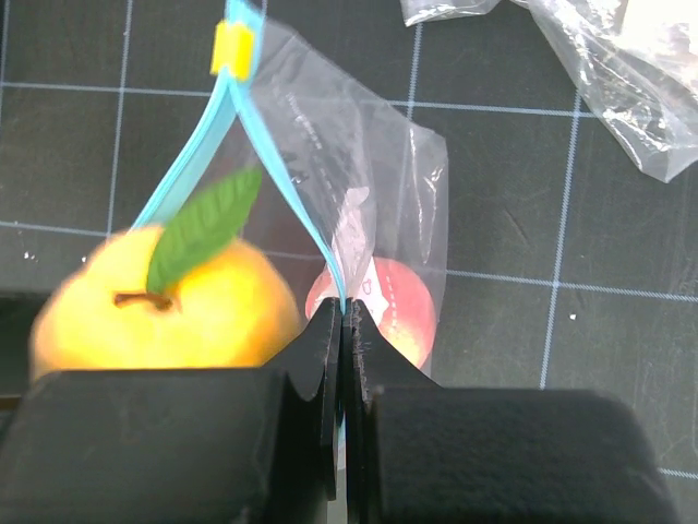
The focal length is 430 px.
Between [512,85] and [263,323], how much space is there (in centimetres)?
23.9

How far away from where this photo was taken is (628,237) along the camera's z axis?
0.263 m

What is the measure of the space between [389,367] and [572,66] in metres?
0.252

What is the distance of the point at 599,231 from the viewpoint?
0.266 metres

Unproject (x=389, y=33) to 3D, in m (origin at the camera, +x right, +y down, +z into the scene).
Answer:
(0.026, -0.152, 0.282)

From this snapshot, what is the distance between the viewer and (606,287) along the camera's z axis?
10.46 inches

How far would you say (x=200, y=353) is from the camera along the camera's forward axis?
0.108 meters

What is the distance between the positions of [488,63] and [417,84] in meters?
0.047

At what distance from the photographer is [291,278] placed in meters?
0.296

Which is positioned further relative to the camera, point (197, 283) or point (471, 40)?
point (471, 40)

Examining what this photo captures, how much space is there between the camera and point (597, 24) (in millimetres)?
239

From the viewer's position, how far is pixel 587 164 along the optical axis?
266 millimetres

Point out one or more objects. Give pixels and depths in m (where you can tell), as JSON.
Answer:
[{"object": "zipper", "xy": [286, 188]}, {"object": "peach", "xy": [399, 311]}, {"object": "zip-top bag", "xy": [382, 164], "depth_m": 0.272}]

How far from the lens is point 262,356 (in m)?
0.114

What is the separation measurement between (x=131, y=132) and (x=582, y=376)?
0.354 metres

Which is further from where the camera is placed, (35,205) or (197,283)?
(35,205)

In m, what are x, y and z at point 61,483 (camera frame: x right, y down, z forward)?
(-0.020, 0.015, 0.029)

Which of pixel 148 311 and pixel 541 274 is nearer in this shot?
pixel 148 311
